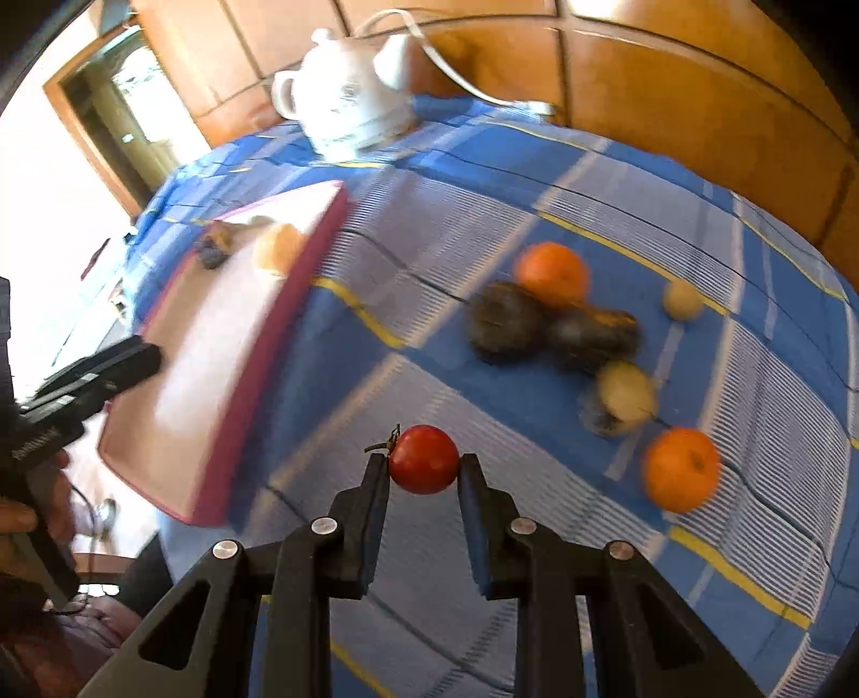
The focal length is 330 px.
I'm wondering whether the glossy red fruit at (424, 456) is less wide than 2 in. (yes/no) Yes.
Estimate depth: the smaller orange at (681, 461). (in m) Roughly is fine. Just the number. 0.10
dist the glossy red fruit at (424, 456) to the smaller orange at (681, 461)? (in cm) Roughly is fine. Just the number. 11
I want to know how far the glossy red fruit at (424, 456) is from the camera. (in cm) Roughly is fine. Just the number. 11
